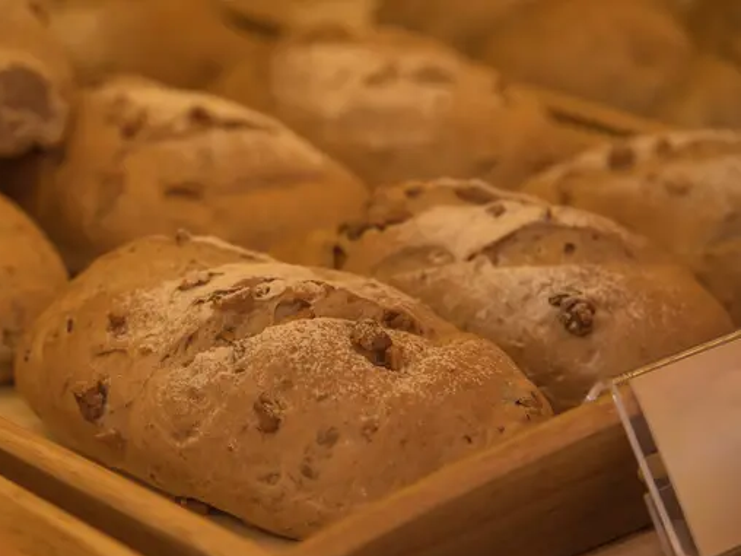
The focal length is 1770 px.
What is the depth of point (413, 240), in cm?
57.3
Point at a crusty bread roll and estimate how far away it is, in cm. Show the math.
Position in the image: (261, 381)
Opposite edges: (21, 350), (546, 416)
Size in pixels = √((546 − 21)² + (416 − 350)²) = 529 px
True size ≈ 15.0 cm
Distance from the camera = focal length × true size ÷ size in pixels = 1770 × 15.0 ÷ 529 = 50.2 cm
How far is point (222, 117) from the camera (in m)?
0.648
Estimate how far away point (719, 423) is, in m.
0.458
